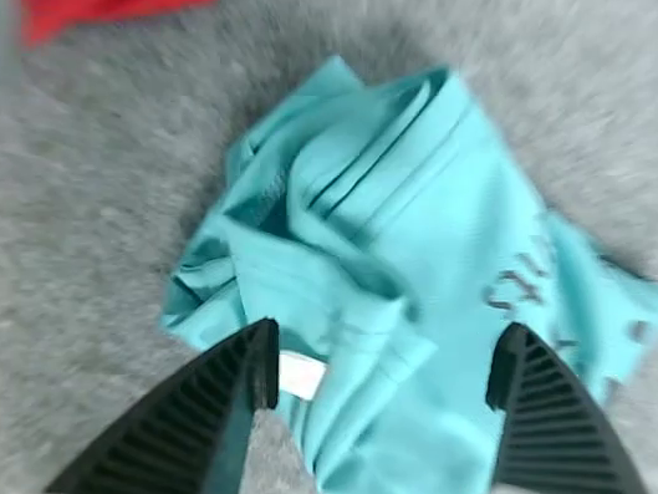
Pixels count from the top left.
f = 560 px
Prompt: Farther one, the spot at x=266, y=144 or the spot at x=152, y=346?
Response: spot at x=152, y=346

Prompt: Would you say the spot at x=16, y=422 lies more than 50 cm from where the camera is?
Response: No.

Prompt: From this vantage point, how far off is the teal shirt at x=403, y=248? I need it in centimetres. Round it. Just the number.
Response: 21

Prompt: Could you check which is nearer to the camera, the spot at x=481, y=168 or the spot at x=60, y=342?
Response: spot at x=481, y=168

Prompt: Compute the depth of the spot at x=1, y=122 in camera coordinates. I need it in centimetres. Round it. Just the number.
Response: 24

